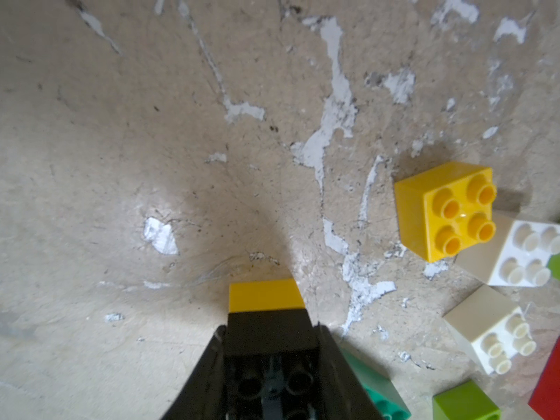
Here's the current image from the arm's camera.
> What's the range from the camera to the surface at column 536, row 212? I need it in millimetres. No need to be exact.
About 137 mm.
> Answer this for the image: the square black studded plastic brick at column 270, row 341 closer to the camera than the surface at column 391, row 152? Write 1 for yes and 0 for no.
1
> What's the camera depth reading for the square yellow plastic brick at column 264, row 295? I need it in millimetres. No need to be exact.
About 103 mm.
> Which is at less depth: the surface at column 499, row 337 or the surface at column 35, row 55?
The surface at column 35, row 55.
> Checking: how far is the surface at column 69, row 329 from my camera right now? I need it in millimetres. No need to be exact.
About 103 mm.
